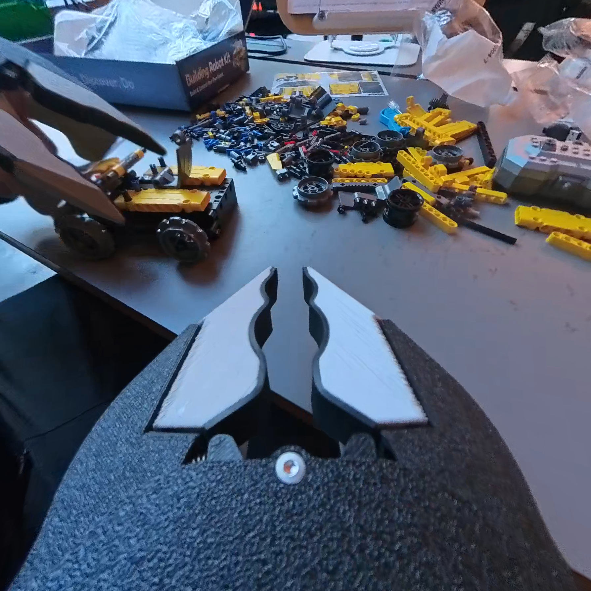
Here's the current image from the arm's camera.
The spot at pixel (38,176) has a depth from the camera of 17.3 cm.
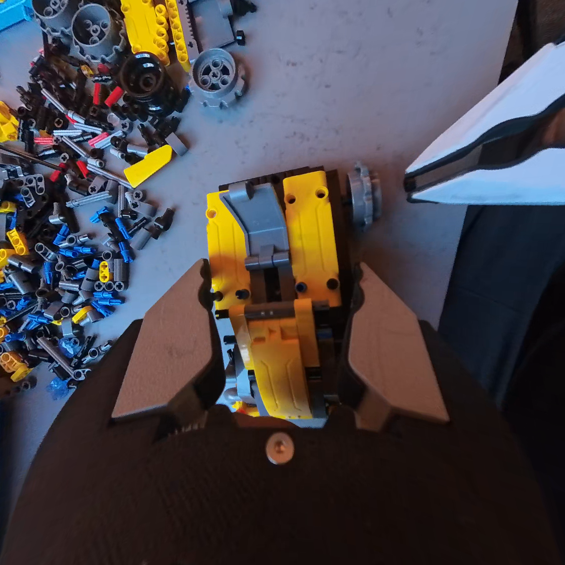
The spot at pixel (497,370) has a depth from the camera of 22.8 cm.
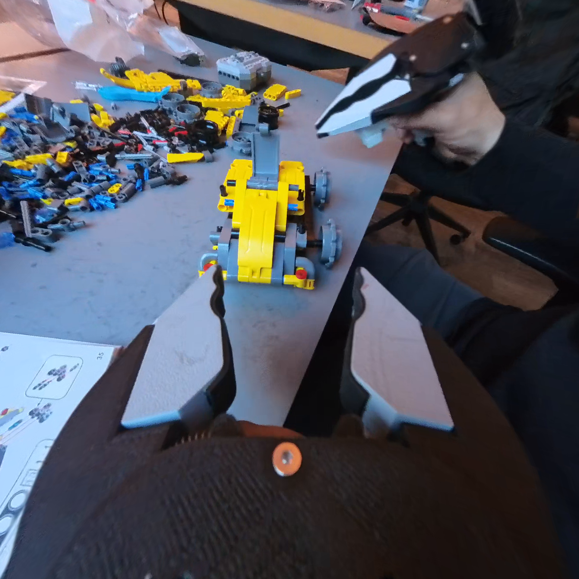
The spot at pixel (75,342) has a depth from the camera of 15.1 cm.
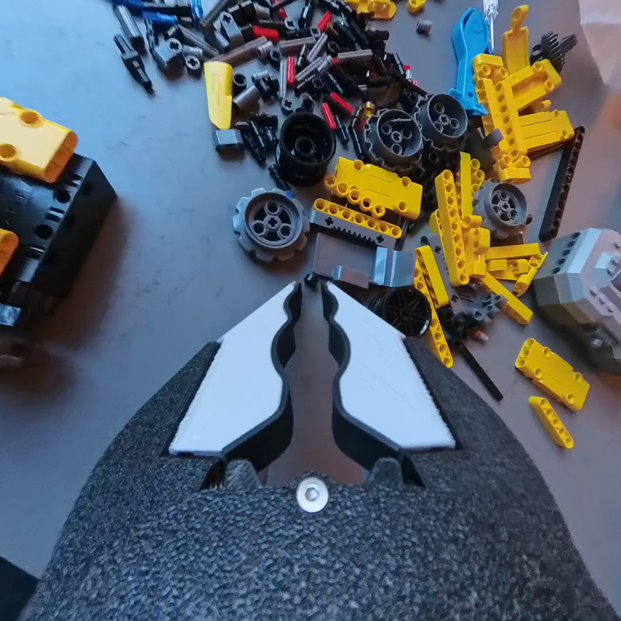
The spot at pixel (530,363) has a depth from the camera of 18.3 cm.
